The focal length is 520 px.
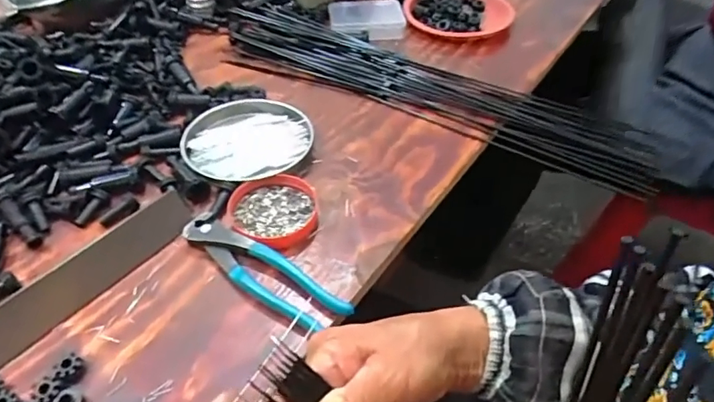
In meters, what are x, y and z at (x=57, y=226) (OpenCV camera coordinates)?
(-0.276, 0.023, 0.473)

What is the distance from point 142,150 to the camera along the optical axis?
53.6 cm

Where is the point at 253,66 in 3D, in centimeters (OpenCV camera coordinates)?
(-13.6, -17.8, 67.9)

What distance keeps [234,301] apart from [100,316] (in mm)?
104

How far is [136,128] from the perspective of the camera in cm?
55.2

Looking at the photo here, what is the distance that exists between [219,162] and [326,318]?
22.3cm

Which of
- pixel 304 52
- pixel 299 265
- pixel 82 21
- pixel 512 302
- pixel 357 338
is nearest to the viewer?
pixel 357 338

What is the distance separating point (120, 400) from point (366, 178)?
28.8cm

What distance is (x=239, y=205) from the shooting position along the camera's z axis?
19.28 inches

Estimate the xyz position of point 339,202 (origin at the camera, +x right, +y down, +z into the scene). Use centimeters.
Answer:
(-1.7, 0.1, 50.4)

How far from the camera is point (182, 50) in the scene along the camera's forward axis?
71.3 cm

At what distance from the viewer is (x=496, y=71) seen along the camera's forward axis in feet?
2.42

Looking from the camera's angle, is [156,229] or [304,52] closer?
[156,229]

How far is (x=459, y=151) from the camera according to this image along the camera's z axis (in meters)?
0.56

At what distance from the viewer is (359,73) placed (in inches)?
25.57

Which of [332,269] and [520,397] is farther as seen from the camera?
[332,269]

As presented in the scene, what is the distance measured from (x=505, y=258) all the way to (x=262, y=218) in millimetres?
1133

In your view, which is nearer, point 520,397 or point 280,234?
point 520,397

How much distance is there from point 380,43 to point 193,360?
50.1 cm

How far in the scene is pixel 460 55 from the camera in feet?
2.36

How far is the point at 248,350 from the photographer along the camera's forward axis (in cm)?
39.6

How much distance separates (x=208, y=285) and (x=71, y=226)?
152 millimetres

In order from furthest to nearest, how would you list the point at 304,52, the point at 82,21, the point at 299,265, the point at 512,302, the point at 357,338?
the point at 82,21, the point at 304,52, the point at 299,265, the point at 512,302, the point at 357,338
